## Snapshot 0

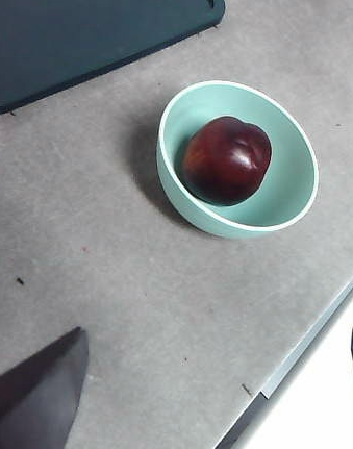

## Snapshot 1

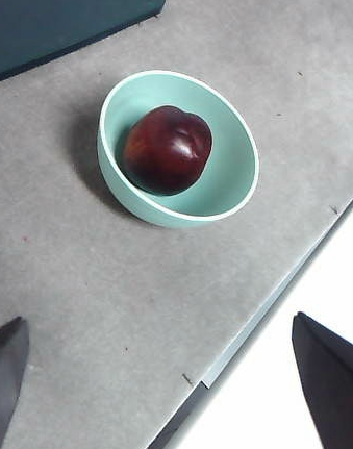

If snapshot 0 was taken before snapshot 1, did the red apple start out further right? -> yes
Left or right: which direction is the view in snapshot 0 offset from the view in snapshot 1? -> left
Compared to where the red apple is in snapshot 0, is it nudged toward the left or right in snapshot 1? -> left
